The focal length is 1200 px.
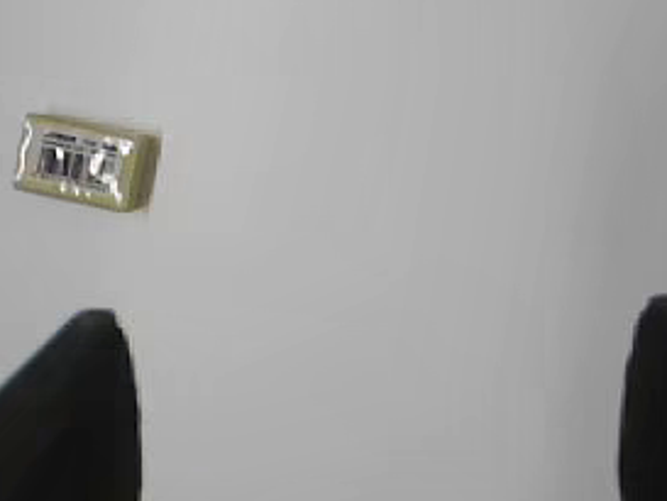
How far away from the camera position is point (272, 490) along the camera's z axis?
0.336 meters

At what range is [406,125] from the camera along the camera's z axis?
1.032 feet

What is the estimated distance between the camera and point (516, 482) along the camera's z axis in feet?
1.065

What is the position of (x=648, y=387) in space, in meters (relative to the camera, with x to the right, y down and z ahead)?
(0.029, 0.012, 0.110)

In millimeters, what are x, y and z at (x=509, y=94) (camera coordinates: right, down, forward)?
(46, -41, 309)

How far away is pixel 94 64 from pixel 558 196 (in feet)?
0.426

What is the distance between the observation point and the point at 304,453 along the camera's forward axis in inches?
13.10

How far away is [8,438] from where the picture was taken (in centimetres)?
9.4

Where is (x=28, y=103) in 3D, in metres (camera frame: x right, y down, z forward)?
(-0.083, -0.040, 0.330)

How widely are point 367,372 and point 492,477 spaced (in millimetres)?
43

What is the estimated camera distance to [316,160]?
32.0cm

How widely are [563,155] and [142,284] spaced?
0.119m

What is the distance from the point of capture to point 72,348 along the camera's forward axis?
109 millimetres

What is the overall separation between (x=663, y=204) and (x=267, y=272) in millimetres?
106

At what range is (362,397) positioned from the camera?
328mm

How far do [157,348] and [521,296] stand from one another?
100 mm

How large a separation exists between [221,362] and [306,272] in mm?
35

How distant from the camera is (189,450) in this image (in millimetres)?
338
